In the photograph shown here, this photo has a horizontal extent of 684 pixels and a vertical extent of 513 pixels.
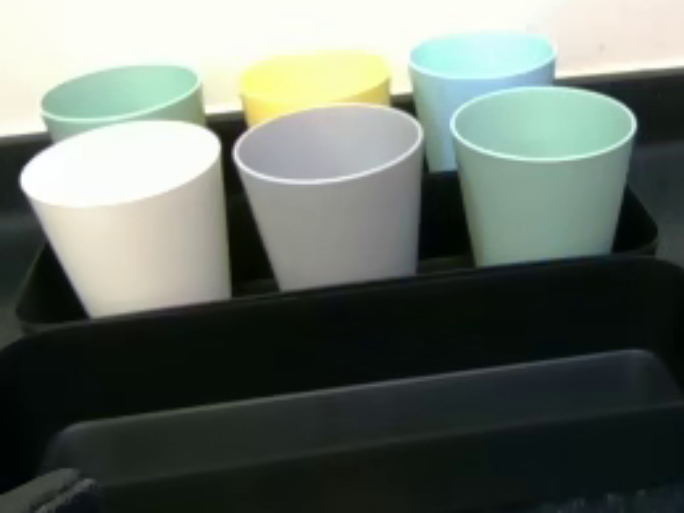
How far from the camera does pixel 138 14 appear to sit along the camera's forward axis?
0.467m

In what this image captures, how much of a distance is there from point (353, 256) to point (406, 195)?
32 millimetres

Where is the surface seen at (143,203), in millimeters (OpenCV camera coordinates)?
(-71, -19, 326)

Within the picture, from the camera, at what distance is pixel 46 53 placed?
478 mm

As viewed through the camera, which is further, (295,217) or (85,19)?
(85,19)

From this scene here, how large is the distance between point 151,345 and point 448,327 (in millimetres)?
113

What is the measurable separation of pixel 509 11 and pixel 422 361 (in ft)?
0.727

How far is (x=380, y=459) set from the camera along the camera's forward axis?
0.872 feet

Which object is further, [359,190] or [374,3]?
[374,3]

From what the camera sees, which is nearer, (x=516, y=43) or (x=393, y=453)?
(x=393, y=453)

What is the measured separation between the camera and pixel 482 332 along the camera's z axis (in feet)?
1.111

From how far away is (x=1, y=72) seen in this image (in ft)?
1.588

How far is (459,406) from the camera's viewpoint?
1.085 ft

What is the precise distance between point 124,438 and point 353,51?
21.9 centimetres

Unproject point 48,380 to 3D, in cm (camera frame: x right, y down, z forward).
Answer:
(-10.7, 4.6, 33.3)

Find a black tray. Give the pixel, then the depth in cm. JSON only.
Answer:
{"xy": [343, 414], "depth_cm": 33.7}

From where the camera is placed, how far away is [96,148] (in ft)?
1.225

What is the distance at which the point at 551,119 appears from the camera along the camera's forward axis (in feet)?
1.201
